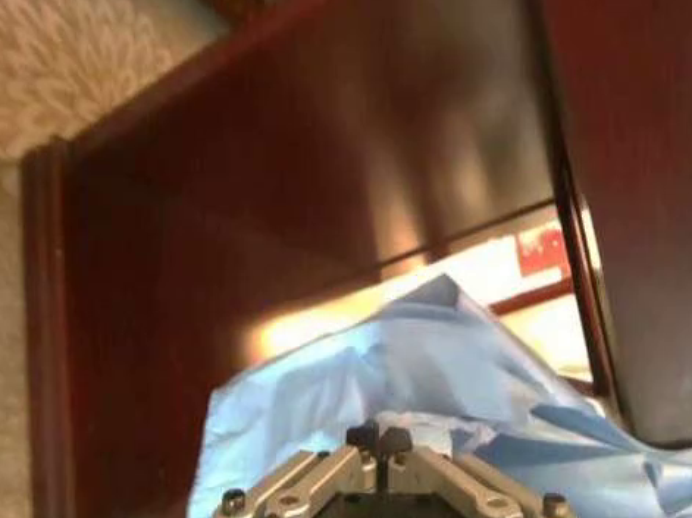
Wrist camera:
Point (x=75, y=195) appears at a camera distance of 62.9 cm.
The direct distance between point (x=664, y=433) and point (x=356, y=512) works out to 30.9 cm.
From the lens, point (x=397, y=458) is about 16.0 cm away.
Relative to the camera, point (x=437, y=515) sits at a depth of 13.0 cm.
A string stretched from point (x=628, y=386) to point (x=437, y=515) would measure 28.7 cm.
When point (x=356, y=512) and point (x=628, y=386) are compared by camera distance, the farther is point (x=628, y=386).
Point (x=664, y=433) is at a depth of 33.7 cm.
The photo places point (x=49, y=484) at a depth of 56.9 cm.
